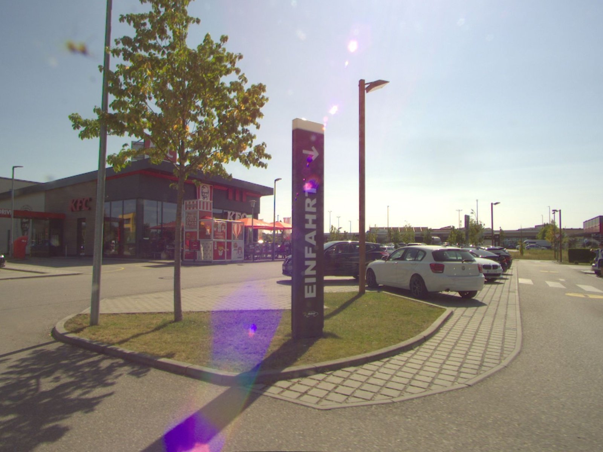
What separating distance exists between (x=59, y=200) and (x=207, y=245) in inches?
677

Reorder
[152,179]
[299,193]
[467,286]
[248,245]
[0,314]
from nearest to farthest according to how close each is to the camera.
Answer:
[299,193]
[0,314]
[467,286]
[152,179]
[248,245]

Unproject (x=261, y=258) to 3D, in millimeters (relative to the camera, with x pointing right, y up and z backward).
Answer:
(-3318, -2581, -30608)

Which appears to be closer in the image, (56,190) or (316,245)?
(316,245)

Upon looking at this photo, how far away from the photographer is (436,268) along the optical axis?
9.96 metres

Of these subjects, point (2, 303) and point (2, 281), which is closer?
point (2, 303)

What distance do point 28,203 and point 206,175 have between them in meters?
35.6

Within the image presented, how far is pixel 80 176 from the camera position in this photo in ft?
92.2

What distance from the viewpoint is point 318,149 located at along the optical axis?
544 cm

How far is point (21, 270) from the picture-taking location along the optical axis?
15.8m

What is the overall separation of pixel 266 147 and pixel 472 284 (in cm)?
656

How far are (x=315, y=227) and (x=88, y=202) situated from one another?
28220 mm

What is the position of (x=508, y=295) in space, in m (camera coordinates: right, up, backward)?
(6.52, -2.10, -12.11)

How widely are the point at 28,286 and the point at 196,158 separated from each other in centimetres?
770

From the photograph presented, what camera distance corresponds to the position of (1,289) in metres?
9.80

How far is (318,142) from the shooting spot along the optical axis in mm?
5445

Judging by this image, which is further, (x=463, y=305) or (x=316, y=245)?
(x=463, y=305)

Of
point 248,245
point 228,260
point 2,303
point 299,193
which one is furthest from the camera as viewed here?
point 248,245

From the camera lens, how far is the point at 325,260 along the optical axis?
552 centimetres

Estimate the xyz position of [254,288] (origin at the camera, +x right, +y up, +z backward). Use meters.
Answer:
(-1.55, -2.00, -12.12)

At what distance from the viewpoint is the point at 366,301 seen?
30.0 feet

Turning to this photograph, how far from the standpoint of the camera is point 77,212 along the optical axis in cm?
2868

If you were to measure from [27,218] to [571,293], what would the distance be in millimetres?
35432
